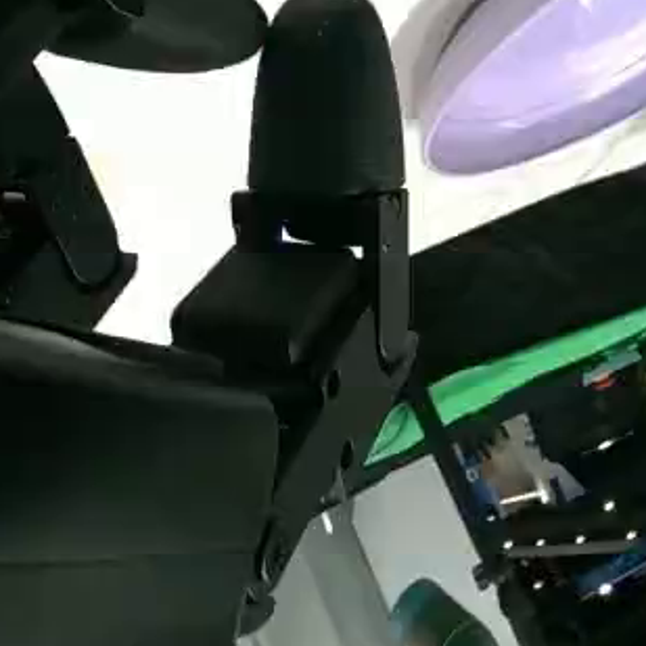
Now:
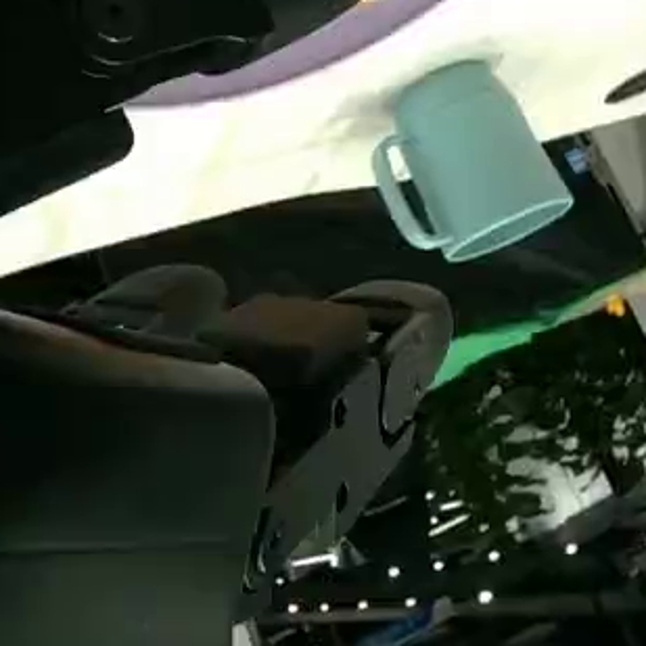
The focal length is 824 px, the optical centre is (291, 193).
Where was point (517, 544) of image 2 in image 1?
out of view
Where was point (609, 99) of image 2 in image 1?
out of view
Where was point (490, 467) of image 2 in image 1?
out of view
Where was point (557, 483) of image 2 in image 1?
out of view
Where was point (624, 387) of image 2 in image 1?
out of view
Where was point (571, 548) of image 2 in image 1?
out of view
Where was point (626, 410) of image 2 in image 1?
out of view
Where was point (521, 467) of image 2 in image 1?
out of view
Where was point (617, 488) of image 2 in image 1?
out of view
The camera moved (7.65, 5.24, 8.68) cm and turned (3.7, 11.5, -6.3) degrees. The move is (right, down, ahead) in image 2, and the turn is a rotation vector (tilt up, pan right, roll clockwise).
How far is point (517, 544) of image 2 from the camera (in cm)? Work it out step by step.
In image 1: out of view, so can't triangulate
Estimated depth: about 432.0 cm
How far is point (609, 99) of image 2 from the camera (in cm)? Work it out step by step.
In image 1: out of view, so can't triangulate
Estimated depth: about 66.0 cm
